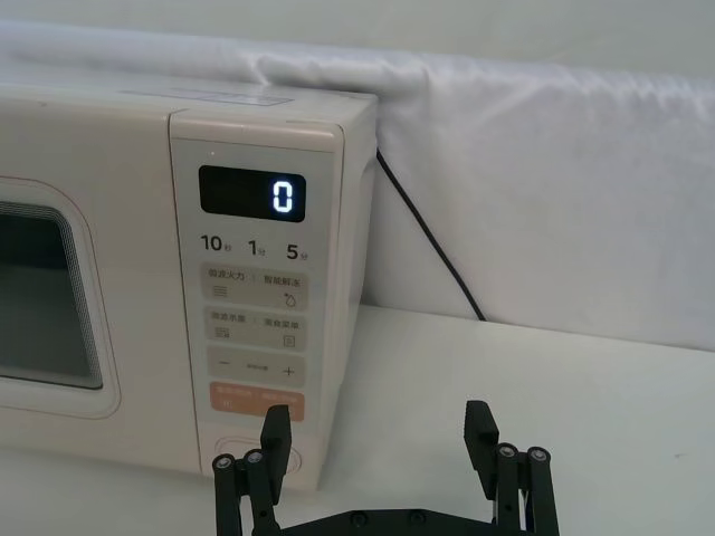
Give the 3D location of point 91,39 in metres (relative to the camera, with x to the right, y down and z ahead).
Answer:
(-0.293, -0.255, 0.479)

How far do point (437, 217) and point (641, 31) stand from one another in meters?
0.319

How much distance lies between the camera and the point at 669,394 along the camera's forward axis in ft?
1.521

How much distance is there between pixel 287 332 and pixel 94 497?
0.645 ft

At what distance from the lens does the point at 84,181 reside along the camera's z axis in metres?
0.224

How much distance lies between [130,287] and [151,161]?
7.7cm

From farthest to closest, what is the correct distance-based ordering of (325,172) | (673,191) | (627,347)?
1. (627,347)
2. (673,191)
3. (325,172)

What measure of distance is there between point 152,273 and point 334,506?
0.208m

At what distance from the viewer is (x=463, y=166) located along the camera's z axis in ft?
1.593

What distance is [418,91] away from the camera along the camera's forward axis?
45.7 cm

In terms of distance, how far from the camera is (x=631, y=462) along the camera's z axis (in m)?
0.375

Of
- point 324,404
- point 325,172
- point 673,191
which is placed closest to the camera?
point 325,172

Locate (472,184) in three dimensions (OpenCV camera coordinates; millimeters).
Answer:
(129, -97, 493)

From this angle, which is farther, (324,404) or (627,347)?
(627,347)

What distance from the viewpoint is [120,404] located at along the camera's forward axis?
0.289 metres

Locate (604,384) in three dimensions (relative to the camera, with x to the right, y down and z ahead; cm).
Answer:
(26.7, 12.2, 47.0)

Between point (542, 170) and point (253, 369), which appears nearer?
point (253, 369)

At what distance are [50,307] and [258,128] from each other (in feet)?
0.588

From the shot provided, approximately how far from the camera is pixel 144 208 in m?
0.227

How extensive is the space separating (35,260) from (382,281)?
385 mm

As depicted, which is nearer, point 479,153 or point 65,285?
point 65,285

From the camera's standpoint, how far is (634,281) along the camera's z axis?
0.512 metres

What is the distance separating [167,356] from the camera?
267 mm
